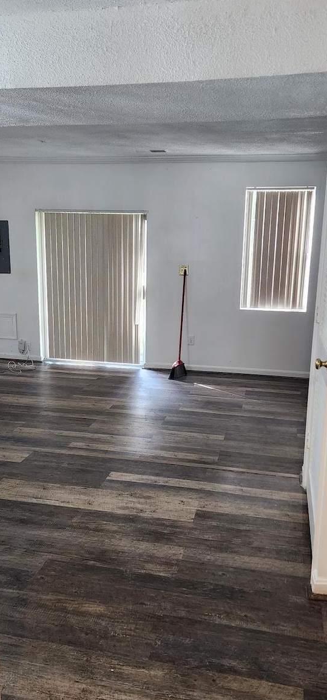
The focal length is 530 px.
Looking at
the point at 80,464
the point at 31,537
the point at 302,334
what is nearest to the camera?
the point at 31,537

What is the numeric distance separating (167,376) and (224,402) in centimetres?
113

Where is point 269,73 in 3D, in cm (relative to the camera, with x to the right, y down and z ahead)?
(44, -114, 223)

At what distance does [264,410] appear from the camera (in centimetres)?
486

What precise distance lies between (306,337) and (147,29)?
4181 mm

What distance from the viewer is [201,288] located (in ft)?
20.0

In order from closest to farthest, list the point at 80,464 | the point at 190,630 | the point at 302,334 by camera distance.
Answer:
the point at 190,630
the point at 80,464
the point at 302,334

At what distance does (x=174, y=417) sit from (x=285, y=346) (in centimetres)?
197

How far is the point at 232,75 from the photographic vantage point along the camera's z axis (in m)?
2.26

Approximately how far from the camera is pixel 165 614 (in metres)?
2.15

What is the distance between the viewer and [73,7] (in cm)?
232

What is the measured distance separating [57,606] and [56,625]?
111 mm

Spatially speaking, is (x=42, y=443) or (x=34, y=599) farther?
(x=42, y=443)

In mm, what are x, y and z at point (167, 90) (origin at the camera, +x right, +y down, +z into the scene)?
(17, -1197, 2483)

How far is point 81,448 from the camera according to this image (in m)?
3.90

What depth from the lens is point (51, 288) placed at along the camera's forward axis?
650 centimetres

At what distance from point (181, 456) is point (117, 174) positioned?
3646mm

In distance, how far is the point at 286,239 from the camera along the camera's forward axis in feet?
19.0

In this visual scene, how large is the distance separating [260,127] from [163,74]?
6.63 ft

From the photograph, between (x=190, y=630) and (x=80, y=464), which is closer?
(x=190, y=630)

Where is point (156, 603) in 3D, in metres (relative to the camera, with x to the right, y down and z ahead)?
(-0.03, 1.07, 2.21)

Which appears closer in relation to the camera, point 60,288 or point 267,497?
point 267,497

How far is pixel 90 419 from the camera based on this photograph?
4580 millimetres
